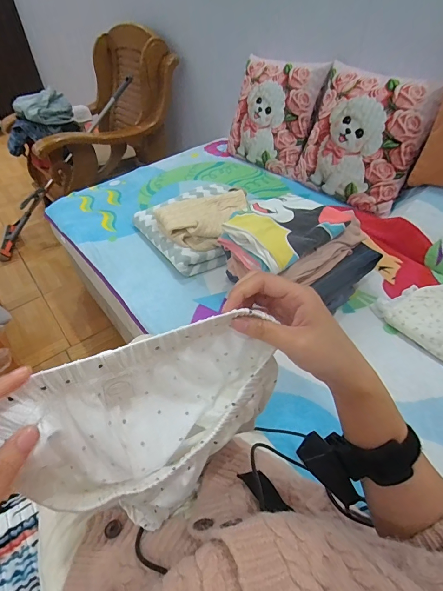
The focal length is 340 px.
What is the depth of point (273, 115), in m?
1.25
